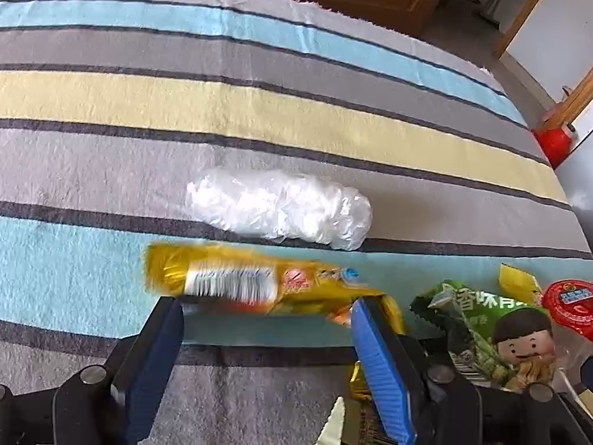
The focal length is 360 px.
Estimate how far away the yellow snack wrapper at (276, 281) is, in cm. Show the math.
True size ~ 1.9 cm
Edge pixels: (272, 313), (280, 258)
Size in pixels = sqrt((280 - 272)**2 + (313 - 258)**2) = 56 px
Distance = focal length * true size / size in pixels = 360 * 1.9 / 56 = 12.2 cm
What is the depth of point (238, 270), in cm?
11.8
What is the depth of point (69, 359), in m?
0.11
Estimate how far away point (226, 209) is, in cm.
14.0
